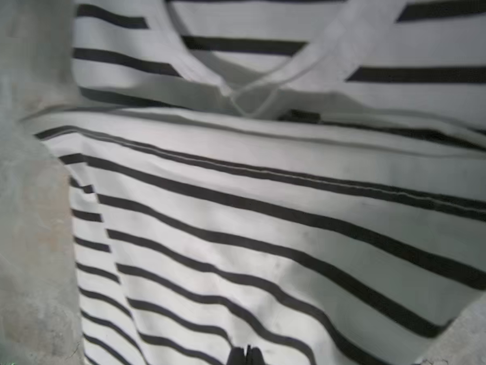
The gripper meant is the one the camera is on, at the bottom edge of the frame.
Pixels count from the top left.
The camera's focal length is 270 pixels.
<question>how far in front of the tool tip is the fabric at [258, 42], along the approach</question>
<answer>approximately 6.5 cm</answer>
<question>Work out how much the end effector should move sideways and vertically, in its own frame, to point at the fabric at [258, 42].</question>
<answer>right by 0.8 cm, up by 9.4 cm</answer>
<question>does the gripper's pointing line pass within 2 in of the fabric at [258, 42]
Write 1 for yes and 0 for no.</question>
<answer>0</answer>
